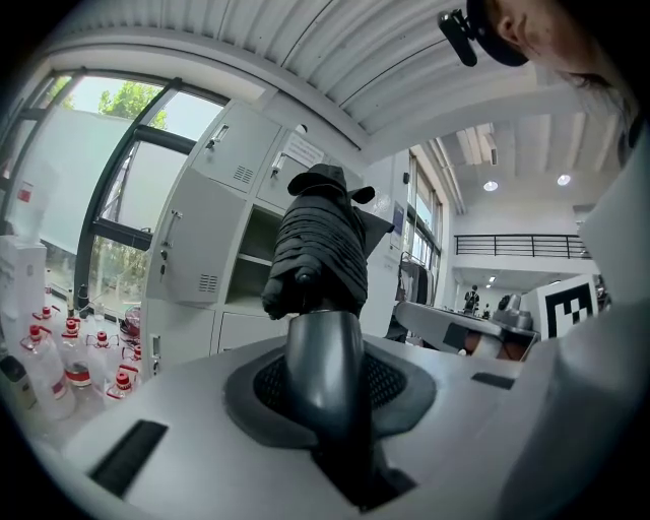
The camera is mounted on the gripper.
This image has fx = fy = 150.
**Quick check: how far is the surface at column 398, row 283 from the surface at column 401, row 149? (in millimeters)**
1734mm

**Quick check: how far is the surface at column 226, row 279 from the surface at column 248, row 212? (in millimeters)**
274mm

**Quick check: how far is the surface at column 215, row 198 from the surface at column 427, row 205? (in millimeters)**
4810mm

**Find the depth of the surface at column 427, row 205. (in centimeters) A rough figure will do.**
373cm

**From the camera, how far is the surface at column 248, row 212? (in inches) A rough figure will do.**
22in

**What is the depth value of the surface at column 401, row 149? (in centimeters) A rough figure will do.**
134cm

